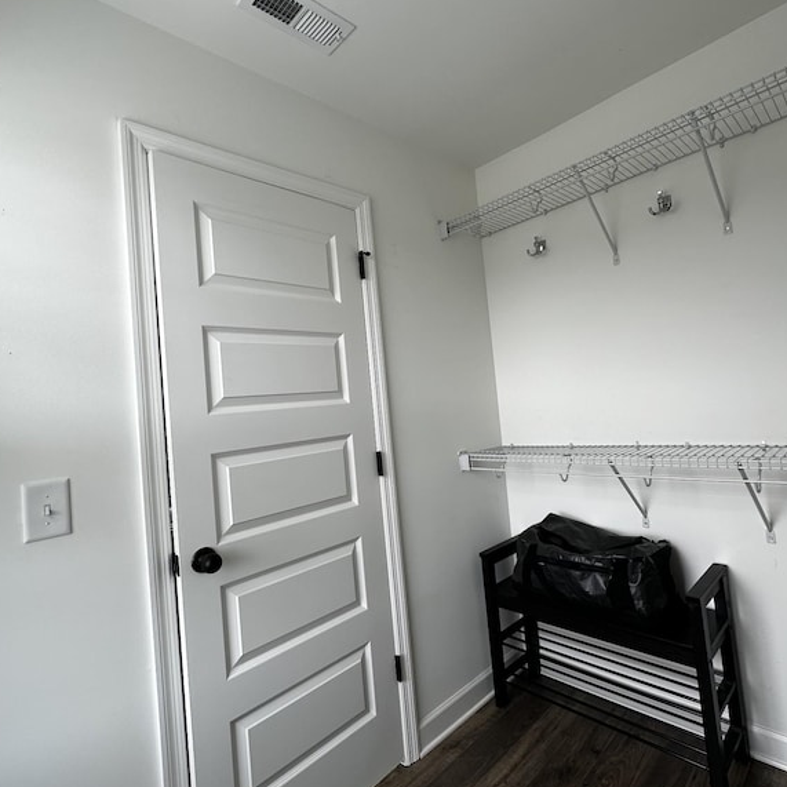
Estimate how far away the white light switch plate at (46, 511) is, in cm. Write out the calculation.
Edges: (46, 480), (46, 540)
Actual span ~ 14.6 cm
Span in the image = 540 - 480 = 60 px
Focal length ~ 480 px
Distance = focal length * actual span / span in the image = 480 * 14.6 / 60 = 116.8 cm
